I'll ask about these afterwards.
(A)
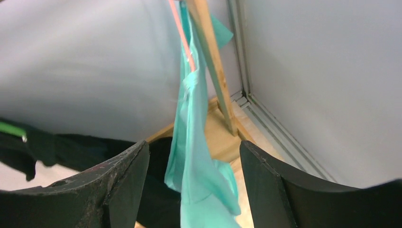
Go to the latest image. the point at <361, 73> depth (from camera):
28.0cm
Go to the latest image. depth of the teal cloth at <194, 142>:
21.7cm
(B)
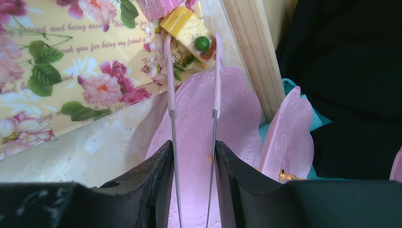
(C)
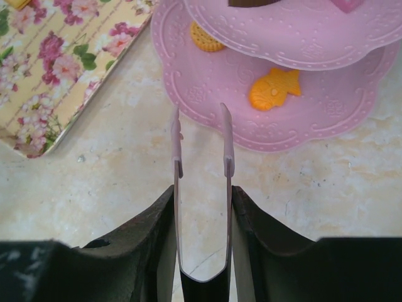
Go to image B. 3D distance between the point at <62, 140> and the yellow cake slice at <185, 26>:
13.9cm
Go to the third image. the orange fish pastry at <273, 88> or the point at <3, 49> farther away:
the point at <3, 49>
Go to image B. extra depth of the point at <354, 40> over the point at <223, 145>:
22.7cm
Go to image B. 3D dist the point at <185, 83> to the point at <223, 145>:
10.9cm
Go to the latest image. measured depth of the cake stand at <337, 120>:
27.2cm
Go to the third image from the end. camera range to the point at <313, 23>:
30.6cm
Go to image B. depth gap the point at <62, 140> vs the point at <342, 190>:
12.3cm
